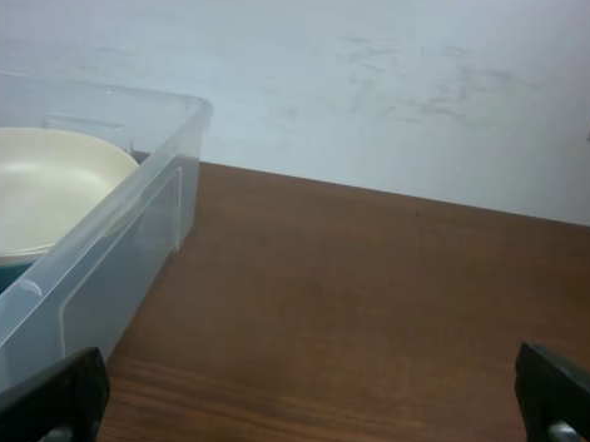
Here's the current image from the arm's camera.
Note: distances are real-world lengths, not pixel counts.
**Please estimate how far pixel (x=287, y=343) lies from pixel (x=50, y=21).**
57.4 cm

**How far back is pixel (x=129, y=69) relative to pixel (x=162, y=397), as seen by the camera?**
32.4 cm

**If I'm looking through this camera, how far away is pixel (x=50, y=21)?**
58.2 cm

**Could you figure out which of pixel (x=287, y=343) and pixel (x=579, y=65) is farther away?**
pixel (x=579, y=65)

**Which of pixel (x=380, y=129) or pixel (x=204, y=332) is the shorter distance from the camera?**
pixel (x=204, y=332)

